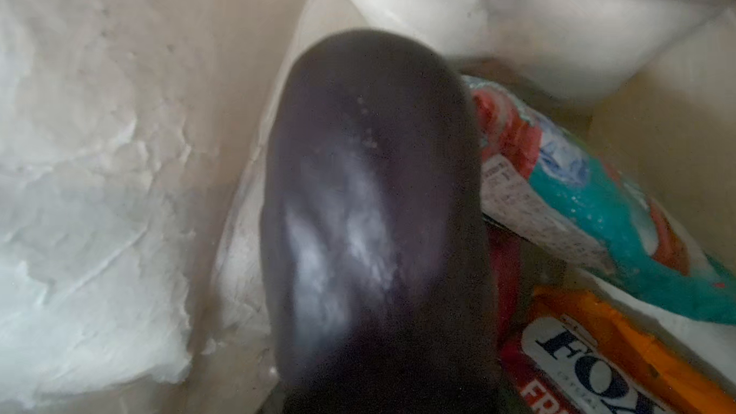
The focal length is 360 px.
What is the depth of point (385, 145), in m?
0.063
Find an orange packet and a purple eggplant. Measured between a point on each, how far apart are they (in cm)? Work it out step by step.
Orange packet: pixel (683, 377), depth ≈ 14.5 cm
Purple eggplant: pixel (370, 254), depth ≈ 6.5 cm
Offset in the image plane ≈ 13.5 cm
Depth offset = 14.5 - 6.5 = 8.0 cm
Straight-line distance = √(offset in the image plane² + depth offset²) = √(13.5² + 8.0²) = 15.7 cm
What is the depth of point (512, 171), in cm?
11.5
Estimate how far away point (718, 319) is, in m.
0.120
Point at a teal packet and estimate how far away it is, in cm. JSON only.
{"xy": [596, 211], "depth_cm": 11.6}
